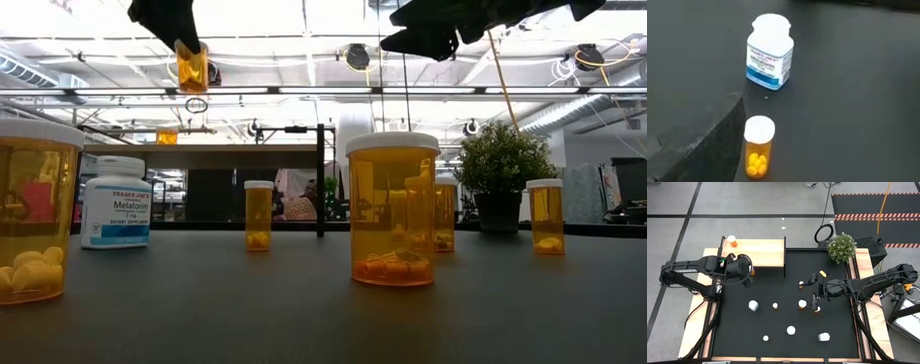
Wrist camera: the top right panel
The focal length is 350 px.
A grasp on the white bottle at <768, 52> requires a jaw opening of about 5.4 cm.
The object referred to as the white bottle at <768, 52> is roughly 9.1 cm long.
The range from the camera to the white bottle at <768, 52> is 39.5 cm.
